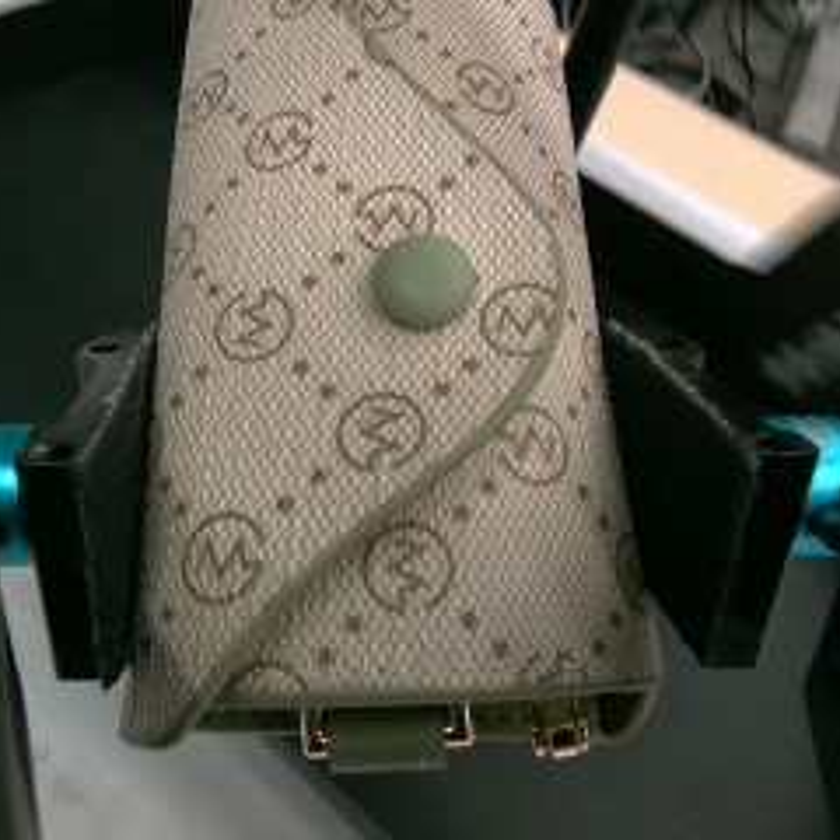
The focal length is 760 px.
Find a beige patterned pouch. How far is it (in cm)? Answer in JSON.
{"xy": [397, 600], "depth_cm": 8.3}
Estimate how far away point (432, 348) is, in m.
0.09
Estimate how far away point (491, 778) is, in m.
0.15
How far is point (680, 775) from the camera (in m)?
0.15
